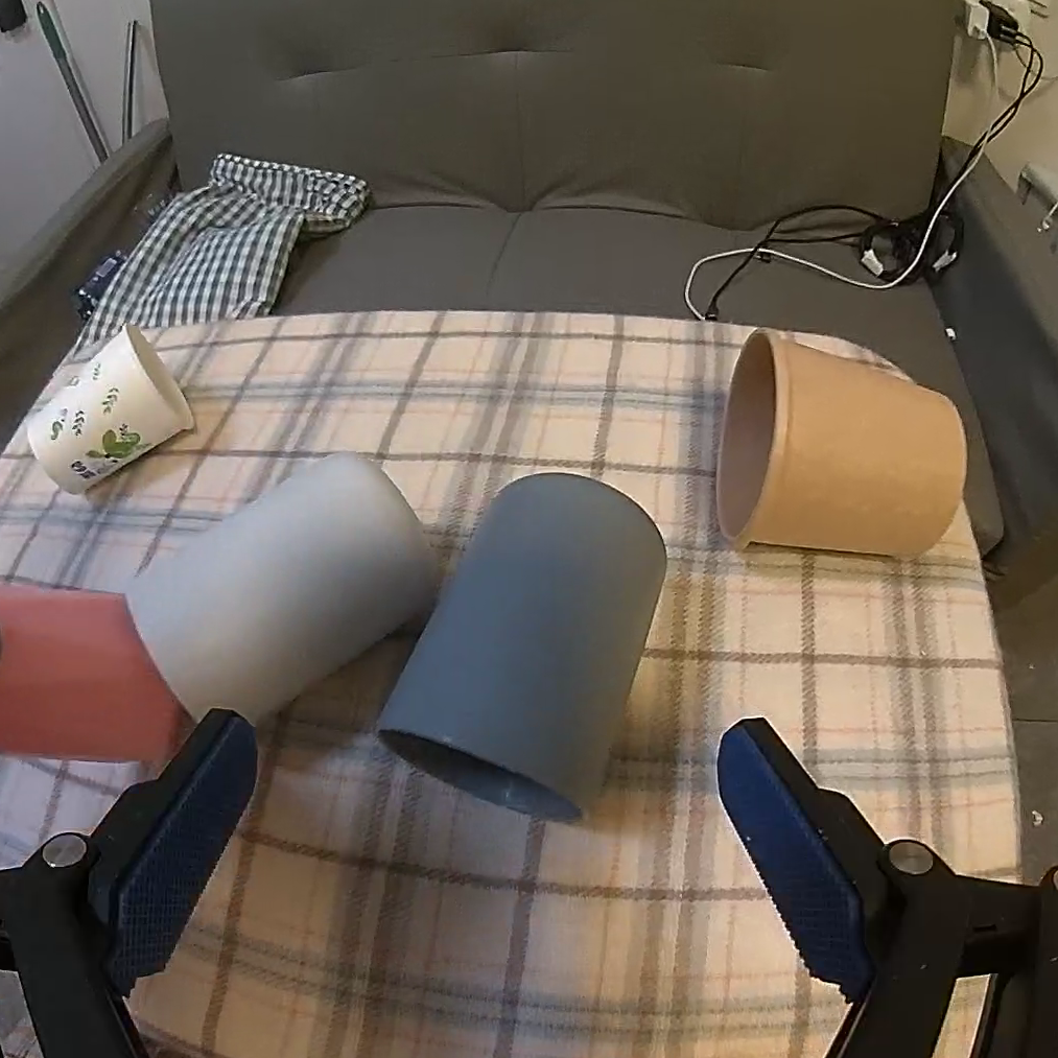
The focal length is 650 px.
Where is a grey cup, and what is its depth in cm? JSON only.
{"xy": [510, 697], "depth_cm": 17.1}
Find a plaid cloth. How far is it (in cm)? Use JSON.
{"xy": [399, 956], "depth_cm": 18.9}
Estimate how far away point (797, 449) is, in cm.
20.4
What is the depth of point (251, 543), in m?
0.208
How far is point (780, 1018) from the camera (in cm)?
16.0
